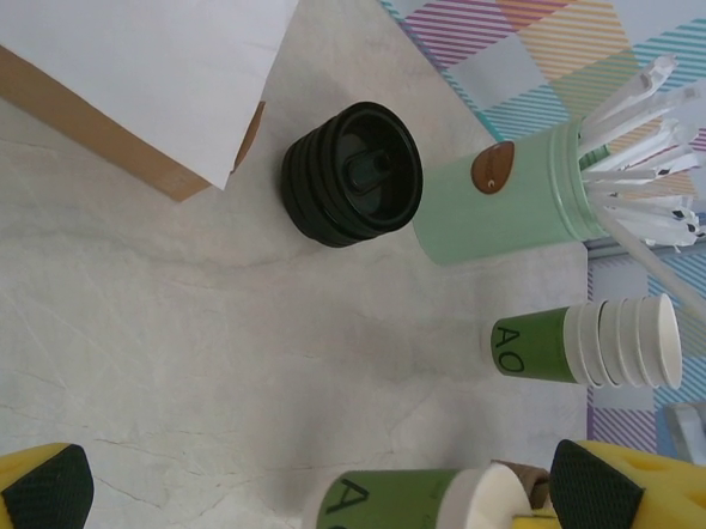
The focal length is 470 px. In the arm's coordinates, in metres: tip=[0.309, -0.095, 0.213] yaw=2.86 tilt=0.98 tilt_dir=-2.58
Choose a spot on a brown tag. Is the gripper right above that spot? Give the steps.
Brown tag: at (492, 166)
Going straight down, the gripper lands at: (37, 422)
Gap right in the picture ≈ 0.310 m
Gap up in the picture ≈ 0.207 m
Picture right, in the arm's axes = (cos(yaw), sin(yaw)) = (cos(2.86), sin(2.86)) = (-0.961, 0.278)
Picture up, in the arm's axes = (-sin(yaw), cos(yaw)) = (-0.278, -0.961)
Move = gap right * picture right + gap up * picture up = 0.310 * (-0.961, 0.278) + 0.207 * (-0.278, -0.961) = (-0.355, -0.113) m
Goal = tip + move = (0.309, -0.095) + (-0.355, -0.113) = (-0.046, -0.208) m
Distance to move = sqrt((-0.355)^2 + (-0.113)^2) = 0.373 m
Lined up (within 0.02 m)? 0.373 >= 0.02, so no
